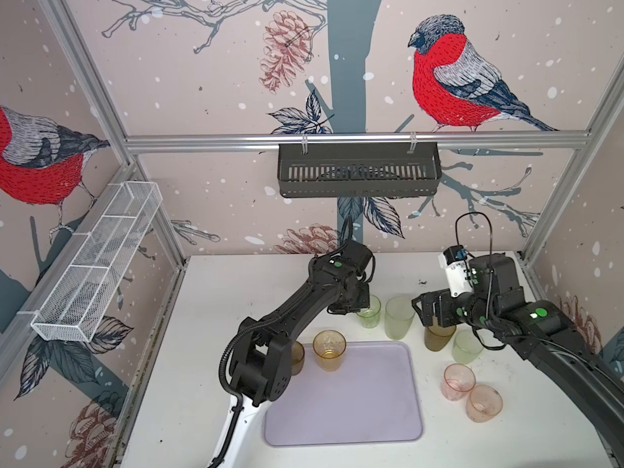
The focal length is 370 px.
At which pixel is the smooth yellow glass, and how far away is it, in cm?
(329, 345), 98.1 cm
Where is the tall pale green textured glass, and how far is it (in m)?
(397, 317), 0.931 m
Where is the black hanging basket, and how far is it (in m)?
(385, 169), 1.077 m
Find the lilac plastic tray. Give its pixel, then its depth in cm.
(348, 393), 91.7 cm
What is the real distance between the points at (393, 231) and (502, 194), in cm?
34.1
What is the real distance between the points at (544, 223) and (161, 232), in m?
1.200
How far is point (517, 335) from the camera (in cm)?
52.2
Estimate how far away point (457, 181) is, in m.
1.064
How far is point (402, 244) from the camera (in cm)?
123.9
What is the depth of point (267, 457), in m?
0.834
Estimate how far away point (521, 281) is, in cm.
117.2
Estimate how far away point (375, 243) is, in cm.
123.4
